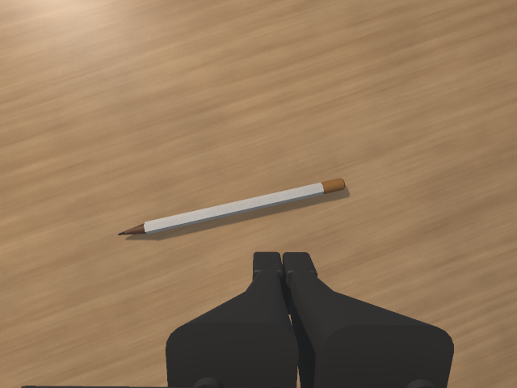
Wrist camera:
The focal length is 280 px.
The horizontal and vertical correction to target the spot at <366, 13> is two inches to the right and five inches up.
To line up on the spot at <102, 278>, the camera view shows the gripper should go down.
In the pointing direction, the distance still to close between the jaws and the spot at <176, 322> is two inches.
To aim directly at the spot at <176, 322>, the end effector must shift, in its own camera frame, down.
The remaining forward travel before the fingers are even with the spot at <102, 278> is two inches.
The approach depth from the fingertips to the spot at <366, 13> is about four inches.
